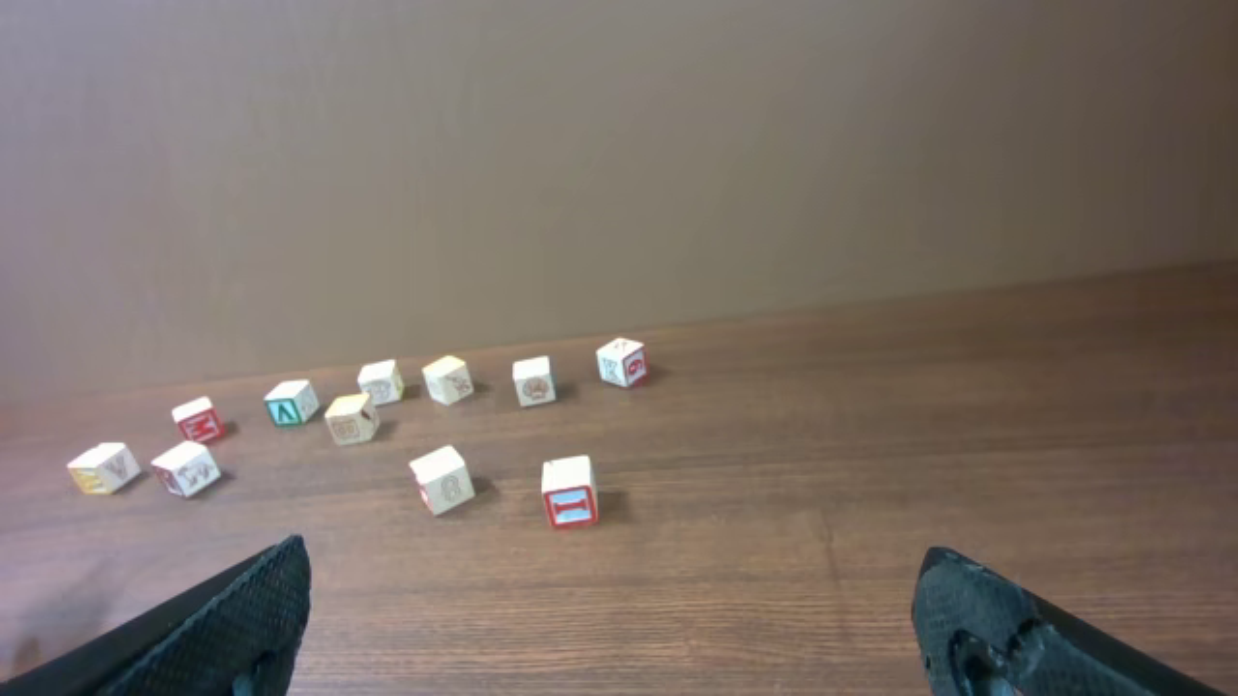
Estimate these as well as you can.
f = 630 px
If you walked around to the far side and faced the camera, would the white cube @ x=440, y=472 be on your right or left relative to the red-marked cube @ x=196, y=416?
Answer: left
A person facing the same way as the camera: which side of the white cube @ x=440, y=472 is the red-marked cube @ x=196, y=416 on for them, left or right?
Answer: left
